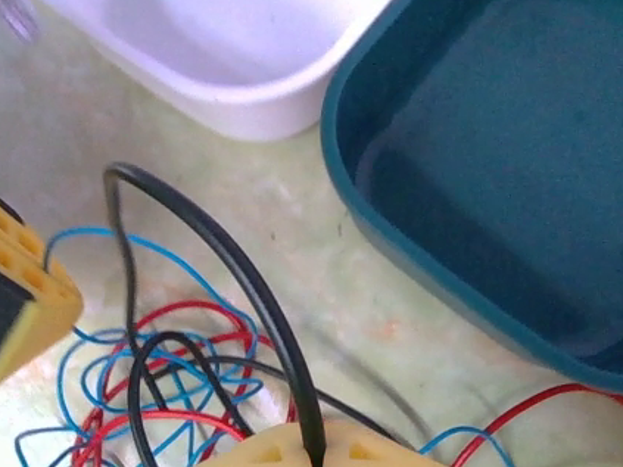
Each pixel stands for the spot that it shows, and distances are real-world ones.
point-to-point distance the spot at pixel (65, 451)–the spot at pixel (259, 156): 15.3 centimetres
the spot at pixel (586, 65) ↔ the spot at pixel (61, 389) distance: 28.4 centimetres
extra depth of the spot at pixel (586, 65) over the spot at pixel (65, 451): 4.1 centimetres
